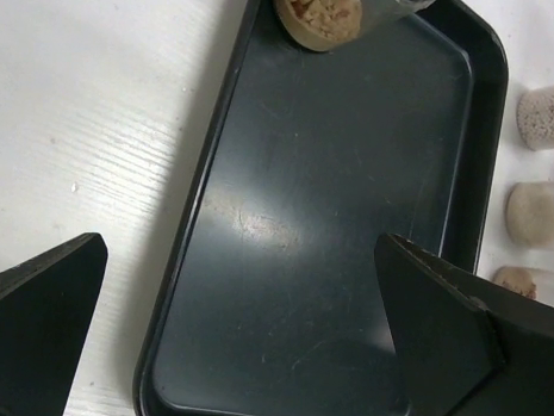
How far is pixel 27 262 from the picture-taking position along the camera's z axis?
11.4 centimetres

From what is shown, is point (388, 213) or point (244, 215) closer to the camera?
point (244, 215)

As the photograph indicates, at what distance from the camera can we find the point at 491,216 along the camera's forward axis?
1.365 ft

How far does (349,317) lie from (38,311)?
245 millimetres

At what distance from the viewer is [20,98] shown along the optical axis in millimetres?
212

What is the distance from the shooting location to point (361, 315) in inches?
12.94

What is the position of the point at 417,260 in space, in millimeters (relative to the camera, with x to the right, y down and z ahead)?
(34, 13, 115)

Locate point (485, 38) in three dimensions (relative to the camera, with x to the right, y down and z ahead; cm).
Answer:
(17.2, -14.0, 38.5)

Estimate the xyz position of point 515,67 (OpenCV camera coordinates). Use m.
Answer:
(0.225, -0.133, 0.443)

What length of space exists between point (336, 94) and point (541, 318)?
26.0cm

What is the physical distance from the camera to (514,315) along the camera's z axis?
8.1 centimetres

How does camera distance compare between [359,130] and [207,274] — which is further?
[359,130]

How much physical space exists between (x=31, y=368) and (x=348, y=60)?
284mm

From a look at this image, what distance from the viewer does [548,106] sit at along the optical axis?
419 millimetres

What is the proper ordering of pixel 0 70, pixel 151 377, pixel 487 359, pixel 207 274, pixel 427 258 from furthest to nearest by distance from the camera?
pixel 207 274
pixel 151 377
pixel 0 70
pixel 427 258
pixel 487 359

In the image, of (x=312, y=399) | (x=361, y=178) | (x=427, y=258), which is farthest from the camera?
(x=361, y=178)

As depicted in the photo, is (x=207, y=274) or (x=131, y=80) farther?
(x=207, y=274)

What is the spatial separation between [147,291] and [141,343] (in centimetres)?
2.7

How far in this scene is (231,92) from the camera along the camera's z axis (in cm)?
25.0

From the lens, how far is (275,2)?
0.929 ft

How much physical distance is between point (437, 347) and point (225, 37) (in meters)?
0.226

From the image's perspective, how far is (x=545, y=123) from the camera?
1.389ft
